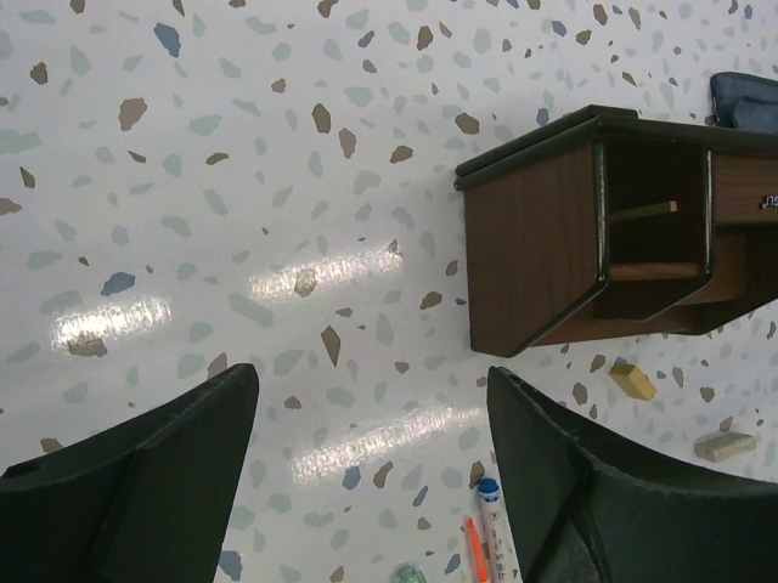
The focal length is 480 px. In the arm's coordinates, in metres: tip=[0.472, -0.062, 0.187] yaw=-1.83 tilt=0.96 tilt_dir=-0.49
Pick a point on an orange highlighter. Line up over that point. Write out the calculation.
Orange highlighter: pixel (477, 545)
Going straight down, the gripper lands at: (297, 351)
Gap right in the picture ≈ 0.133 m
Gap up in the picture ≈ -0.143 m
Picture right, in the arm's axes = (cos(yaw), sin(yaw)) = (cos(-1.83), sin(-1.83)) = (-0.256, -0.967)
Picture up, in the arm's axes = (-sin(yaw), cos(yaw)) = (0.967, -0.256)
Move = gap right × picture right + gap up × picture up = 0.133 × (-0.256, -0.967) + (-0.143) × (0.967, -0.256) = (-0.172, -0.092) m
New position = tip + move = (0.472, -0.062) + (-0.172, -0.092) = (0.300, -0.154) m
Distance to move = √((-0.172)² + (-0.092)²) = 0.195 m
Already lined up (within 0.02 m)? 0.195 ≥ 0.02, so no
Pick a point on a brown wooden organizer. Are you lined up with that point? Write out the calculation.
Brown wooden organizer: pixel (660, 245)
Going straight down, the gripper lands at: (297, 351)
Gap right in the picture ≈ 0.200 m
Gap up in the picture ≈ 0.065 m
Picture right, in the arm's axes = (cos(yaw), sin(yaw)) = (cos(-1.83), sin(-1.83)) = (-0.256, -0.967)
Picture up, in the arm's axes = (-sin(yaw), cos(yaw)) = (0.967, -0.256)
Move = gap right × picture right + gap up × picture up = 0.200 × (-0.256, -0.967) + 0.065 × (0.967, -0.256) = (0.012, -0.210) m
New position = tip + move = (0.472, -0.062) + (0.012, -0.210) = (0.484, -0.272) m
Distance to move = √(0.012² + (-0.210)²) = 0.210 m
Lined up (within 0.02 m)? 0.210 ≥ 0.02, so no
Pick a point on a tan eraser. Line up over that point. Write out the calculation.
Tan eraser: pixel (725, 446)
Going straight down, the gripper lands at: (297, 351)
Gap right in the picture ≈ 0.377 m
Gap up in the picture ≈ -0.087 m
Picture right, in the arm's axes = (cos(yaw), sin(yaw)) = (cos(-1.83), sin(-1.83)) = (-0.256, -0.967)
Picture up, in the arm's axes = (-sin(yaw), cos(yaw)) = (0.967, -0.256)
Move = gap right × picture right + gap up × picture up = 0.377 × (-0.256, -0.967) + (-0.087) × (0.967, -0.256) = (-0.181, -0.342) m
New position = tip + move = (0.472, -0.062) + (-0.181, -0.342) = (0.291, -0.404) m
Distance to move = √((-0.181)² + (-0.342)²) = 0.387 m
Already lined up (within 0.02 m)? 0.387 ≥ 0.02, so no
